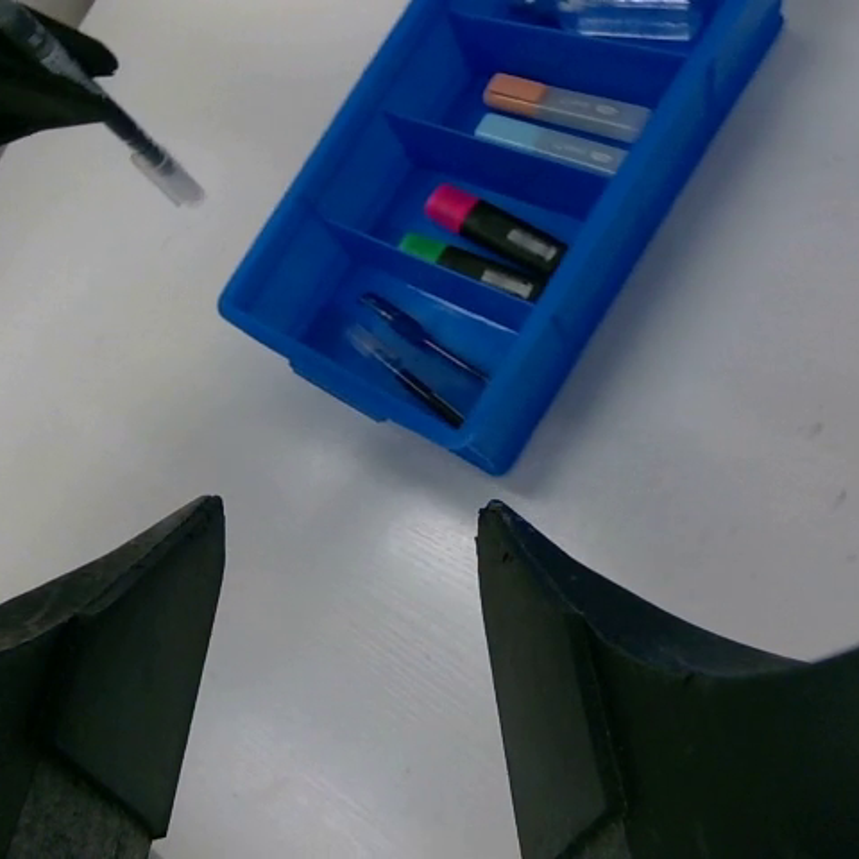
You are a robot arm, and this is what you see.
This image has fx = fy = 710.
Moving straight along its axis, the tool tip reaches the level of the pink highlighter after 12 in.
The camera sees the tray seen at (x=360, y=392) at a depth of 15 in.
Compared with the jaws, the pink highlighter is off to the right.
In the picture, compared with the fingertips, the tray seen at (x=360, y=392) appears higher.
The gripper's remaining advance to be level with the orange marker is 15 in.
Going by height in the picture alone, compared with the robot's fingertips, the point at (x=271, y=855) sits lower.
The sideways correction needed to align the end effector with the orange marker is 5 in to the right.
